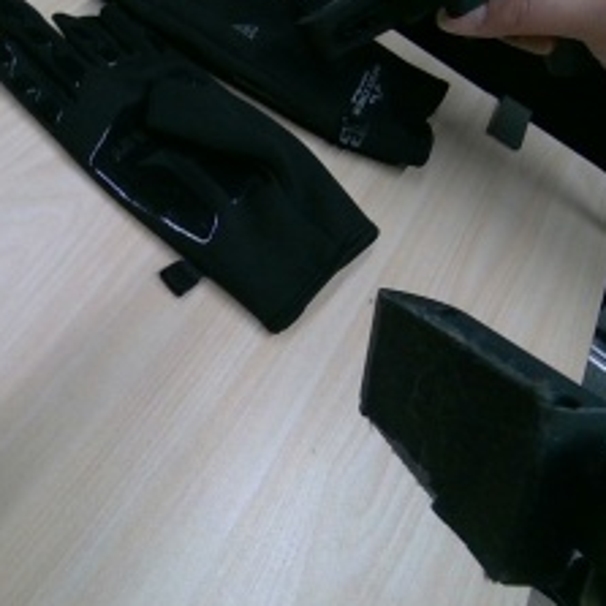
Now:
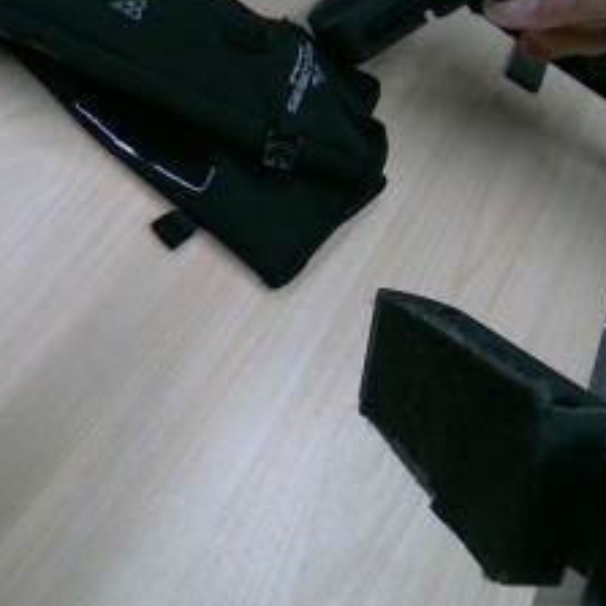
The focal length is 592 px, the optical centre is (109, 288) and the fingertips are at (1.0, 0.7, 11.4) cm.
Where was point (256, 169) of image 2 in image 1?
[258, 220]
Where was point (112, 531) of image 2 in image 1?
[120, 561]
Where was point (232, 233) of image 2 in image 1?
[234, 281]
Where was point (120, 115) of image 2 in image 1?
[131, 171]
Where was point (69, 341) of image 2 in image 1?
[81, 382]
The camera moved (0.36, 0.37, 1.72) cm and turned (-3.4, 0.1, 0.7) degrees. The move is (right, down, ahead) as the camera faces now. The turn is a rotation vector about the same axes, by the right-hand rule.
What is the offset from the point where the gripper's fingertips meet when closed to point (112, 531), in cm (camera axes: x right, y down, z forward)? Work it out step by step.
Match in image 1: (120, 561)
Lens distortion: small, but the shift is too small to rely on once the turn is undone
Estimated depth: about 17.8 cm
Right of the camera = (x - centre x) * depth / focal length = (112 - 109) * 17.8 / 592 = 0.1 cm
Down from the camera = (y - centre y) * depth / focal length = (531 - 288) * 17.8 / 592 = 7.3 cm
From the fingertips = (right, down, depth) - fingertips = (0.1, 7.3, 17.8) - (1.0, 0.7, 11.4) = (-0.9, 6.6, 6.4) cm
Between the fingers? no
